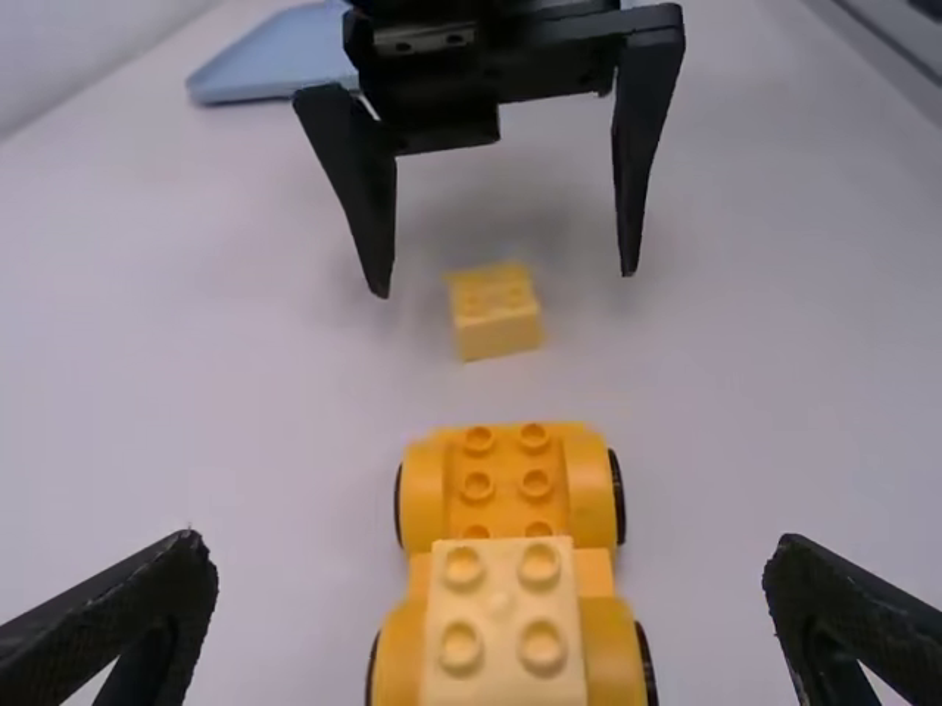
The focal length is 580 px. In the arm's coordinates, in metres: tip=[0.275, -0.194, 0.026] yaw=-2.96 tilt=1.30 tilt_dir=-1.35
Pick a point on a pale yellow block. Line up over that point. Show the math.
Pale yellow block: pixel (502, 608)
Going straight down, the gripper lands at: (510, 636)
Error right in the image: about -0.001 m
Error up in the image: about 0.005 m
Image right, in the arm's axes = (cos(yaw), sin(yaw)) = (cos(-2.96), sin(-2.96)) = (-0.984, -0.181)
Image up, in the arm's axes = (-sin(yaw), cos(yaw)) = (0.181, -0.984)
Move = error right * image right + error up * image up = -0.001 * (-0.984, -0.181) + 0.005 * (0.181, -0.984) = (0.002, -0.005) m
Goal = tip + move = (0.275, -0.194) + (0.002, -0.005) = (0.277, -0.199) m
Distance to move = sqrt(0.002^2 + (-0.005)^2) = 0.005 m
Lined up before the move (within 0.02 m)? 0.005 < 0.02, so yes
